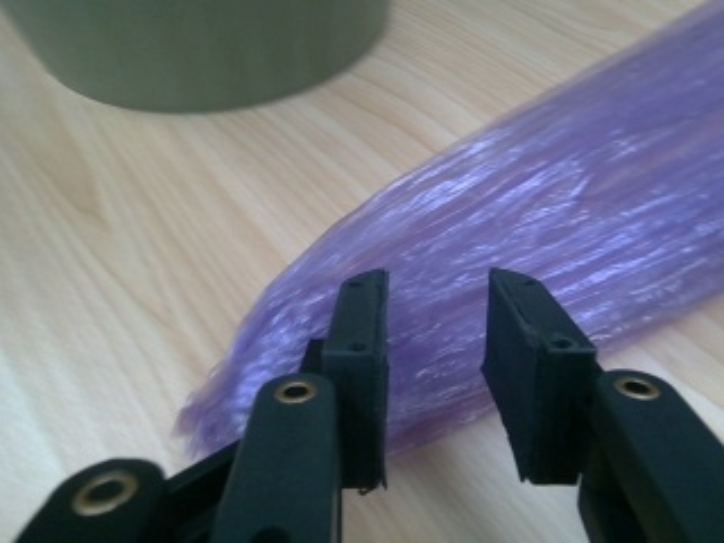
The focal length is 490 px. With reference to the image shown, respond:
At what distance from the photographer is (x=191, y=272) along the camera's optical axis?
6.11 inches

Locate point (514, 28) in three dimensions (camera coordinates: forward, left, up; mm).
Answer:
(229, -73, 116)

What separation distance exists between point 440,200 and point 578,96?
8.3cm

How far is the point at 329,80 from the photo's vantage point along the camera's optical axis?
207 millimetres

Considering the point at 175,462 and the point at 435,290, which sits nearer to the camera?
the point at 175,462

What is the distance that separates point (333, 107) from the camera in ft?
0.648

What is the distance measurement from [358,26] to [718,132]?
0.489ft

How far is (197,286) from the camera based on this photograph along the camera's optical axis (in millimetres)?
152

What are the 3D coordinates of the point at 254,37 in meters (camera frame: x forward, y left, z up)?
(0.182, 0.039, 0.086)

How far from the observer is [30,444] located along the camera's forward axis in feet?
0.417

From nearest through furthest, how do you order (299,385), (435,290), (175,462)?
(299,385) < (175,462) < (435,290)

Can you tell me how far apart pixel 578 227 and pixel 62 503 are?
15.2 cm

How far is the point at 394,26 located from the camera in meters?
0.231

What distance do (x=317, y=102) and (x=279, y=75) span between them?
1.8cm

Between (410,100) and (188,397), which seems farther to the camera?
(410,100)

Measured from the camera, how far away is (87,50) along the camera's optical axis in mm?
184

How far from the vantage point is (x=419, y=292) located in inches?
5.54

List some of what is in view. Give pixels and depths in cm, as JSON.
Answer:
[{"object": "long crumpled purple plastic bag", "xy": [621, 191], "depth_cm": 16.5}]
